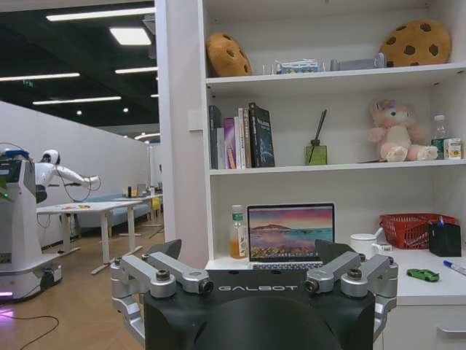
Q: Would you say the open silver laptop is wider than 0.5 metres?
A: Nope.
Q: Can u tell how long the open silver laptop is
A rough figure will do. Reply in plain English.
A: Roughly 0.30 metres at its longest.
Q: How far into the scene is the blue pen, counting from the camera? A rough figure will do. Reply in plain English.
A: The blue pen sits about 0.90 metres away.
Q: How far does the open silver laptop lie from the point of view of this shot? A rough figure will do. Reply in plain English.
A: That's 1.00 metres.
